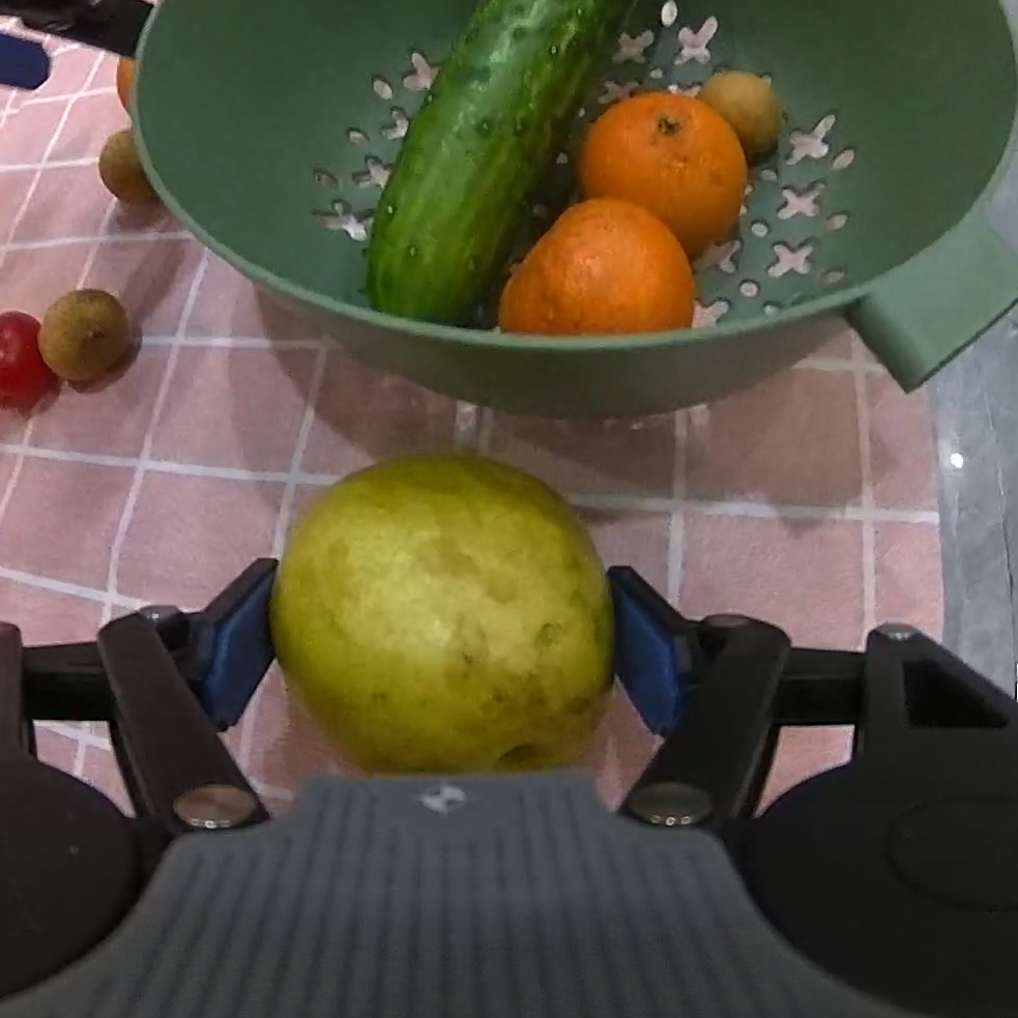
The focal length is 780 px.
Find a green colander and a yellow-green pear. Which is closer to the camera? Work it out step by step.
Green colander: pixel (965, 42), depth ≈ 13.3 cm
Yellow-green pear: pixel (442, 613), depth ≈ 10.3 cm
Depths: 10.3 < 13.3
Closer: yellow-green pear
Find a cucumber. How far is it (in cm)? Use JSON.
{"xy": [510, 105], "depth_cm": 17.4}
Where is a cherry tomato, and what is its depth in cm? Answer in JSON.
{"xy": [9, 358], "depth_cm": 20.5}
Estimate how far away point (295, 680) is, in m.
0.112
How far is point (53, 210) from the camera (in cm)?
25.7
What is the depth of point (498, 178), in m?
0.176
